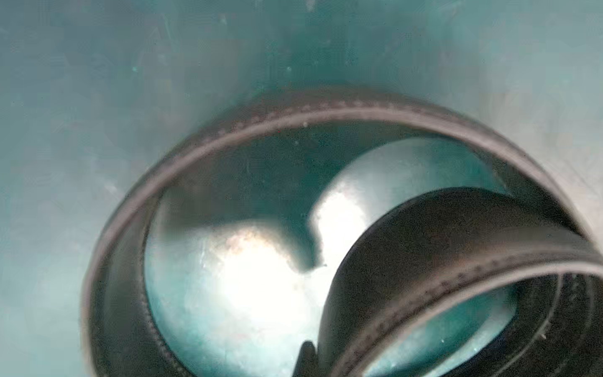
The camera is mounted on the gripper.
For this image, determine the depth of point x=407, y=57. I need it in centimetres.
8.3 centimetres.
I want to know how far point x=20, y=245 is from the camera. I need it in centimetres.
9.9 centimetres.
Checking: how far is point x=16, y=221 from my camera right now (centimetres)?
9.5 centimetres.
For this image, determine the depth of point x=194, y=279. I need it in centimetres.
10.8 centimetres.
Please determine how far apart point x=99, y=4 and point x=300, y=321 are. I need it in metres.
0.118 metres.
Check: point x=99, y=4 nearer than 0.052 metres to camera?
No.
